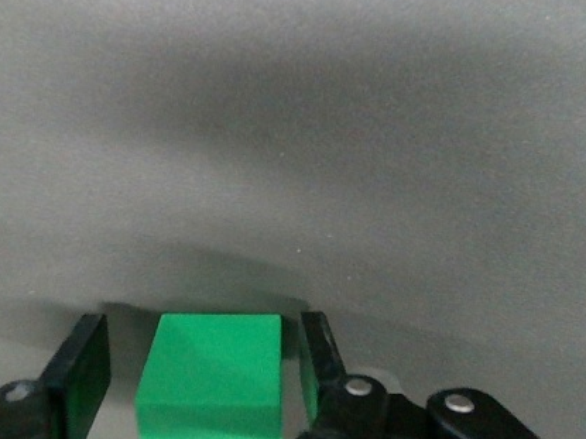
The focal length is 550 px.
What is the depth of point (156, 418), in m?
0.127
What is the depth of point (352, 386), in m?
0.114
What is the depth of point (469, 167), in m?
0.136
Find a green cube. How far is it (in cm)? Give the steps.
Position in the image: (209, 397)
Edge pixels: (134, 401), (281, 401)
Size in pixels = 281 - 134 = 147 px
True size ≈ 3.4 cm
Depth = focal length × true size / size in pixels = 550 × 3.4 / 147 = 12.7 cm
